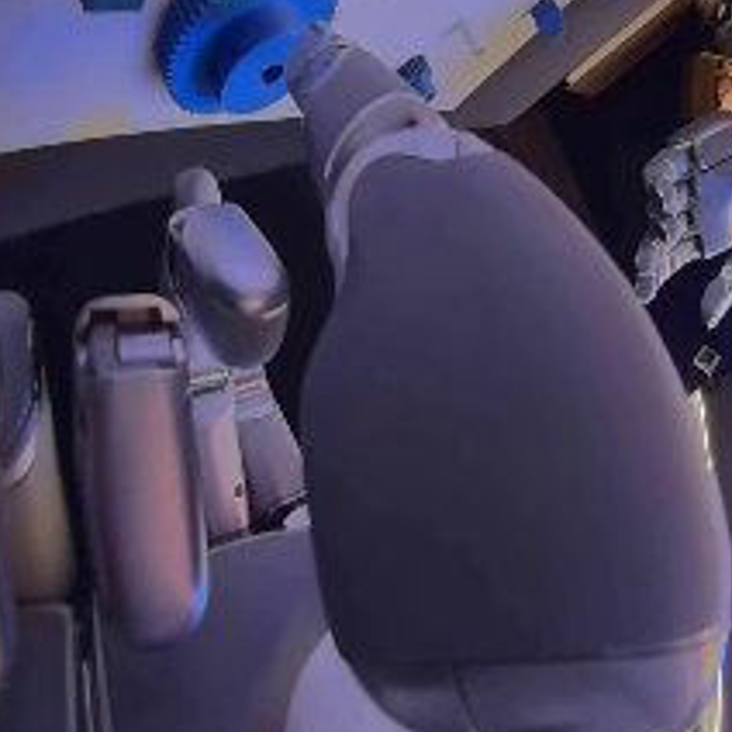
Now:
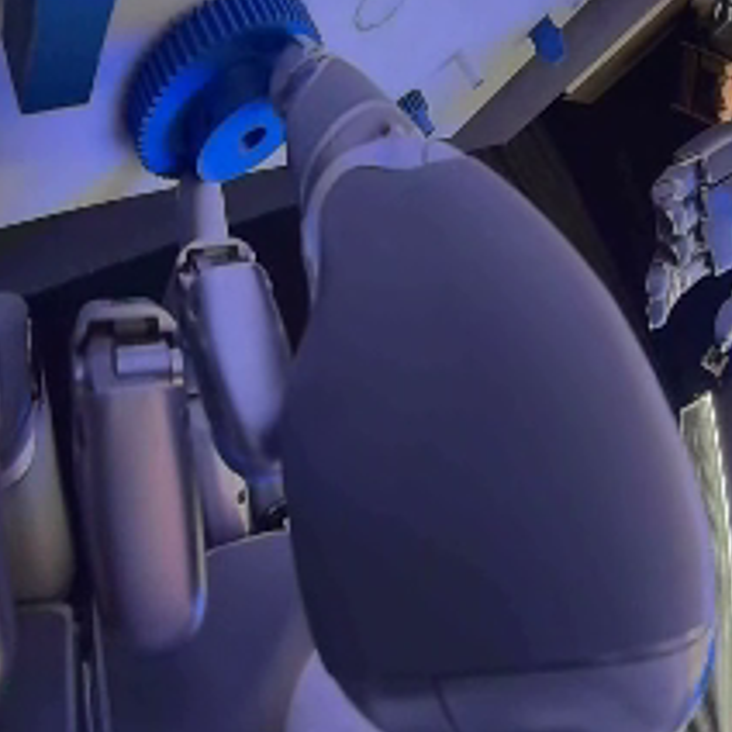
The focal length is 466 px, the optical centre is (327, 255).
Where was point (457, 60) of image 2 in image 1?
[460, 28]
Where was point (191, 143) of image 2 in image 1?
[216, 75]
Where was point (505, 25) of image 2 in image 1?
out of view
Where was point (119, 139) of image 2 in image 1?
[149, 68]
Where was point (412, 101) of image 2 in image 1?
[415, 65]
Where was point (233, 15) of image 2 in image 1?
out of view
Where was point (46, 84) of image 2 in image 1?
out of view
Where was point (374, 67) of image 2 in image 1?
[383, 25]
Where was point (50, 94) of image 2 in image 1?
out of view
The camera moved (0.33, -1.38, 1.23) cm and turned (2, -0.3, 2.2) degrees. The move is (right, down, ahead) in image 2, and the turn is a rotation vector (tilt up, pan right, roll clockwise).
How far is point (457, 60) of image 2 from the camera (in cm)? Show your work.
Same point in image 1: (460, 28)
Lens distortion: too large to triangulate
Depth by eye ≈ 26.0 cm
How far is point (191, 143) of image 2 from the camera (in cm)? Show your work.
Same point in image 1: (216, 75)
Lens distortion: too large to triangulate
Depth by eye ≈ 12.8 cm
